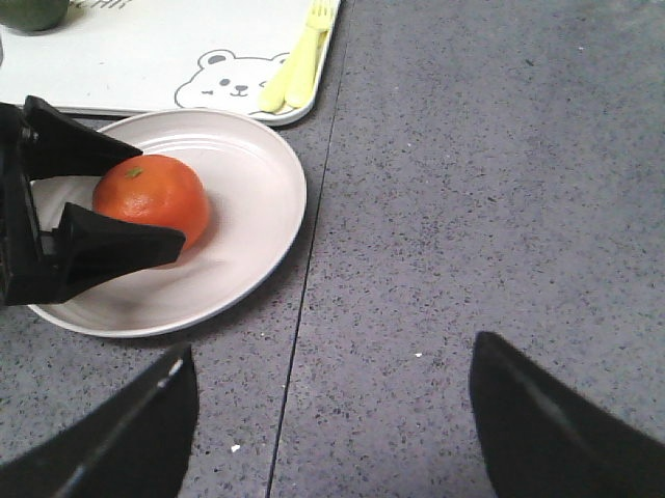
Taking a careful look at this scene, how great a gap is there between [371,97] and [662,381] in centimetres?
30.1

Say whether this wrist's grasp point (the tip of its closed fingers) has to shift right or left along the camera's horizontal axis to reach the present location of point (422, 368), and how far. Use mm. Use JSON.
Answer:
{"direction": "right", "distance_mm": 50}

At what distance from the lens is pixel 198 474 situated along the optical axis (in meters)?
0.263

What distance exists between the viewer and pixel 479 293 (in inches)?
12.61

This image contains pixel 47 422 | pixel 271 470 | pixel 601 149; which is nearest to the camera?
pixel 271 470

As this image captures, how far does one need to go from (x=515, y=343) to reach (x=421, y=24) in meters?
0.355

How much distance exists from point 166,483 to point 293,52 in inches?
17.65

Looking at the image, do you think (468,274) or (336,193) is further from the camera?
(336,193)

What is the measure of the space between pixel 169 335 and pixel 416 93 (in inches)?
11.37

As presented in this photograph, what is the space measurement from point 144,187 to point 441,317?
7.74 inches

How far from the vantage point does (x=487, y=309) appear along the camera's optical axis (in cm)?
31.3

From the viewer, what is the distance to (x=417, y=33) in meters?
0.509

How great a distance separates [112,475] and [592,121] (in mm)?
438

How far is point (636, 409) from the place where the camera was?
272mm

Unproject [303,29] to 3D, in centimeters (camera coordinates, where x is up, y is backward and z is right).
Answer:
(20.8, -51.5, -2.5)

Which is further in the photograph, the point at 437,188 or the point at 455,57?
the point at 455,57

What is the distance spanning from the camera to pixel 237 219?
1.203 feet

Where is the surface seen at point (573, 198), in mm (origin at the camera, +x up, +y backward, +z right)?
(27, -365, 173)

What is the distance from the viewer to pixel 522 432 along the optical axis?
0.089 m

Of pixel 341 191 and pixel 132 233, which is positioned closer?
pixel 132 233

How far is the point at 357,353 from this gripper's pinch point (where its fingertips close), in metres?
0.187

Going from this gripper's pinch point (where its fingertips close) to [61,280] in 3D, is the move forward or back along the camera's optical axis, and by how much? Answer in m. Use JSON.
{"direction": "forward", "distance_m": 0.130}

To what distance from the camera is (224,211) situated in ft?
1.226

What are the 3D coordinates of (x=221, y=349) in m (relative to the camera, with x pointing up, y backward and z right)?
(-0.067, -0.307, -0.064)

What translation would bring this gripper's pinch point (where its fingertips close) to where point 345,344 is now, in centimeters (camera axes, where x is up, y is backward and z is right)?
(-3.2, -18.6, 0.7)

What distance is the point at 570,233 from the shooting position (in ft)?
1.134

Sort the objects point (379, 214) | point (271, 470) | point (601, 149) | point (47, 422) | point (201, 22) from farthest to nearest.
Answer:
point (201, 22)
point (601, 149)
point (379, 214)
point (47, 422)
point (271, 470)
